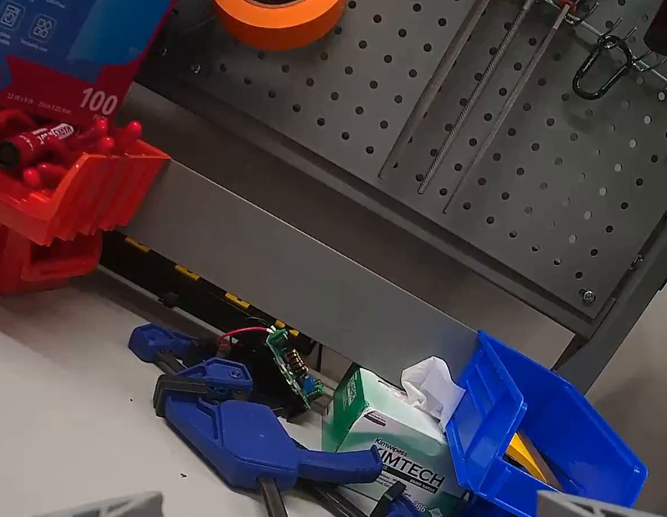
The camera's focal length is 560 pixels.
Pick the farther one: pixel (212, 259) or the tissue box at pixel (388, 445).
Pixel (212, 259).
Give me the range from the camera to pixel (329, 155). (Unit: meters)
0.520m from the camera.
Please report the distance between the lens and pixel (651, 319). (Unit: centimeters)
63.7cm or so.
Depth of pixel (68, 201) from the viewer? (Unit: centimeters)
Estimated at 36.8cm.
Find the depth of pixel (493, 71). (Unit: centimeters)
I'd say 49.8cm.
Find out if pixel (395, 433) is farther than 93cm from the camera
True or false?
False.
